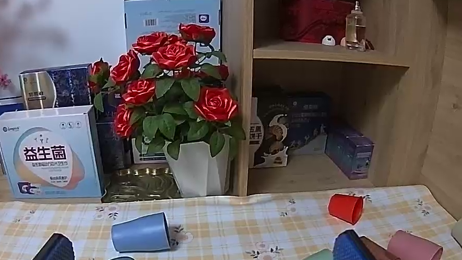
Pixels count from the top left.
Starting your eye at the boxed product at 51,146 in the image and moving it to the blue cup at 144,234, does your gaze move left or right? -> right
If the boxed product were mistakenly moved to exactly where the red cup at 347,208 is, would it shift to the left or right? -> right
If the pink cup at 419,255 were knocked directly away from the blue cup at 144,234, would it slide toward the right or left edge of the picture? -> right
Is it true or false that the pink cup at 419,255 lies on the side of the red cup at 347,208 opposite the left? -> true
